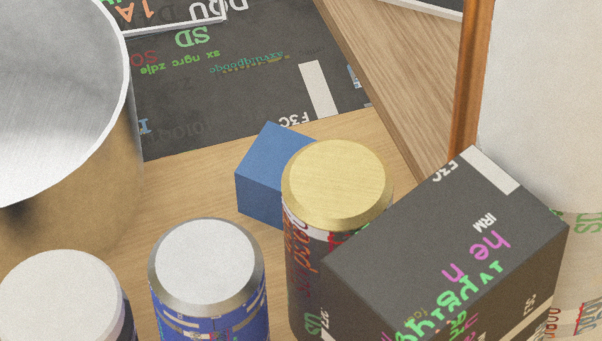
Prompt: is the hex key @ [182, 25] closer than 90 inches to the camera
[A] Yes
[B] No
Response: A

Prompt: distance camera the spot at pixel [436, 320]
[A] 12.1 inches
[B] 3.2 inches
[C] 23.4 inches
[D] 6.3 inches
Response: C

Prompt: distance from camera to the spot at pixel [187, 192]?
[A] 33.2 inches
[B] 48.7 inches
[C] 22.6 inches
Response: A

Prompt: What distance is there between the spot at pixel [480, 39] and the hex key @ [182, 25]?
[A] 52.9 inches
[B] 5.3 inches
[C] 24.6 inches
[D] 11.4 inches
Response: D

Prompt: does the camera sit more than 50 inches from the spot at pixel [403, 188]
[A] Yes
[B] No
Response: B

